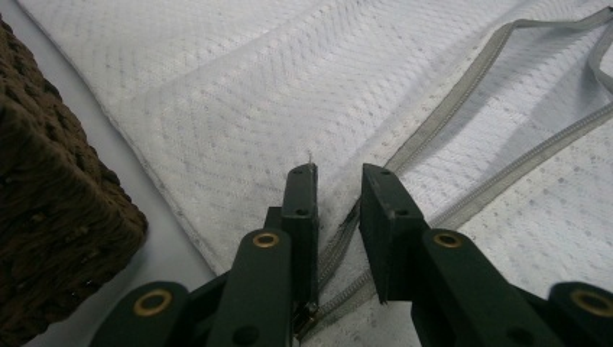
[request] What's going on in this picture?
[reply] A dark two-fingered gripper is positioned over white mesh fabric with an open grey zipper, with a brown woven object at the left.
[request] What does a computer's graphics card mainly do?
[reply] Renders images for display
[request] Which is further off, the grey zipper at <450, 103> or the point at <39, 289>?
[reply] The grey zipper at <450, 103>.
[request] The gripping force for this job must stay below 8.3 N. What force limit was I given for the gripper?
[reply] The gripping force must stay below 8.3 N.
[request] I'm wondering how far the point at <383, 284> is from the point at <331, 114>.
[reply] 0.082 metres.
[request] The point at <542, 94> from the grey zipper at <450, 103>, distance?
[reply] 0.049 metres.
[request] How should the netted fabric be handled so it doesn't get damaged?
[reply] Grip it gently and avoid tugging hard, so the mesh doesn't snag or tear.
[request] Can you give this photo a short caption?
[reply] Gripper over an unzipped white mesh item
